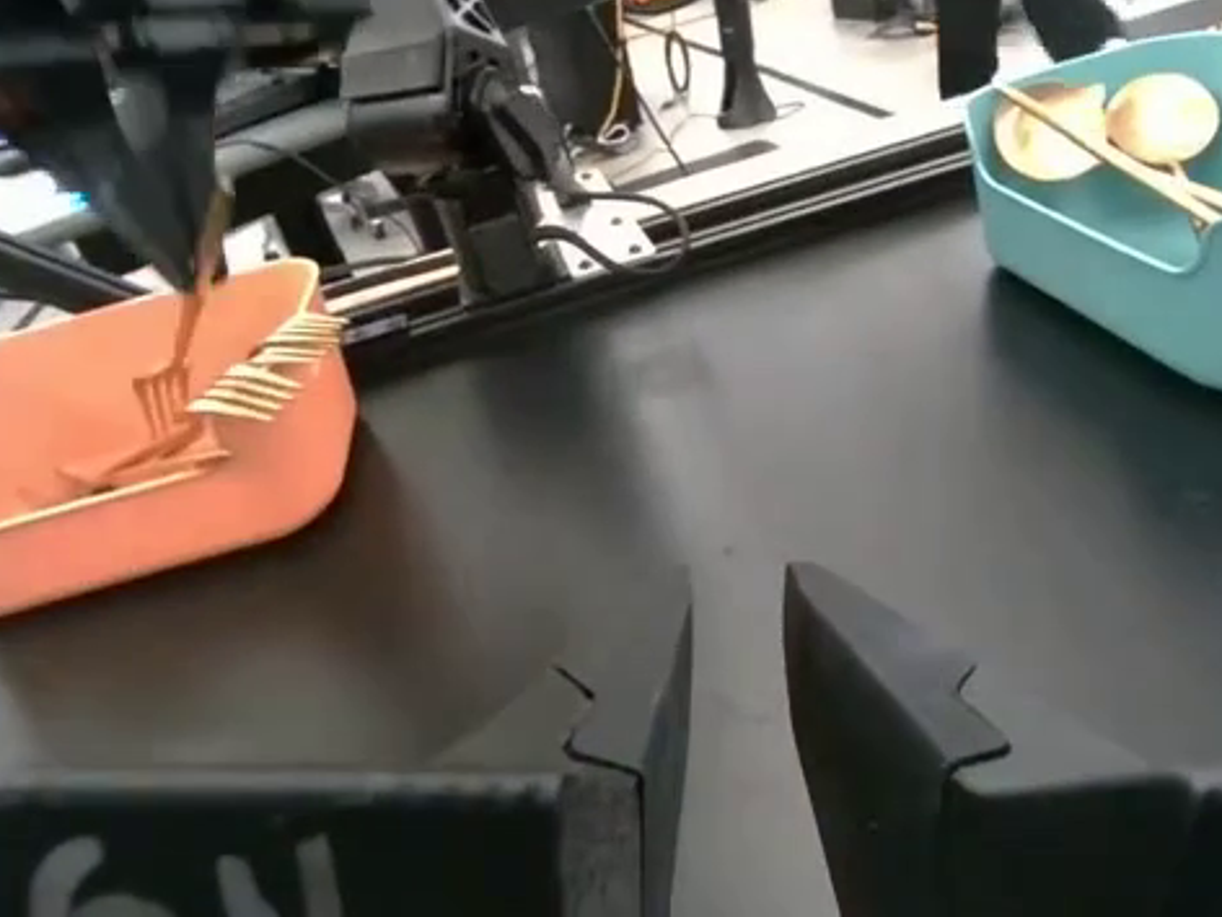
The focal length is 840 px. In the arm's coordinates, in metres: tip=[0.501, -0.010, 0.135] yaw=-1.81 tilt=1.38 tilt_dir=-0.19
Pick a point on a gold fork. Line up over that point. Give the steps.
Gold fork: pixel (185, 340)
Spot straight below the gripper: below the image
Error right in the image ≈ -0.272 m
Error up in the image ≈ 0.309 m
Image right, in the arm's axes = (cos(yaw), sin(yaw)) = (cos(-1.81), sin(-1.81)) = (-0.237, -0.972)
Image up, in the arm's axes = (-sin(yaw), cos(yaw)) = (0.972, -0.237)
Move = error right × image right + error up × image up = -0.272 × (-0.237, -0.972) + 0.309 × (0.972, -0.237) = (0.365, 0.191) m
Target = tip + move = (0.501, -0.010) + (0.365, 0.191) = (0.866, 0.181) m
Distance to move = √(0.365² + 0.191²) = 0.412 m
Lined up before moving (within 0.02 m)? 0.412 ≥ 0.02, so no
